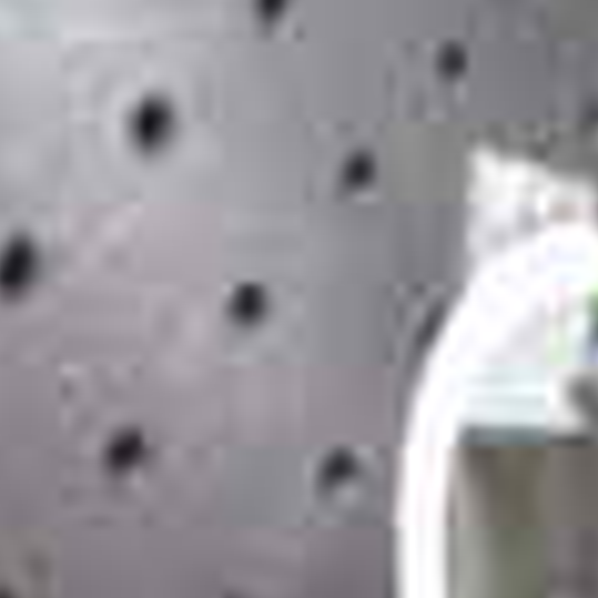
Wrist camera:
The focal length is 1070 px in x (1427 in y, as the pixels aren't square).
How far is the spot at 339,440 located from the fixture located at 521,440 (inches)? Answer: 1.1 inches
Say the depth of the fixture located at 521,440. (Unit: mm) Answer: 158 millimeters
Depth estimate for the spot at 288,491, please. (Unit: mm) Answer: 158 millimeters
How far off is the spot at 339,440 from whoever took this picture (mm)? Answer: 163 millimeters
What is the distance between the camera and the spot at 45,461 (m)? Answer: 0.138 meters
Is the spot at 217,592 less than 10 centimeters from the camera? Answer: no
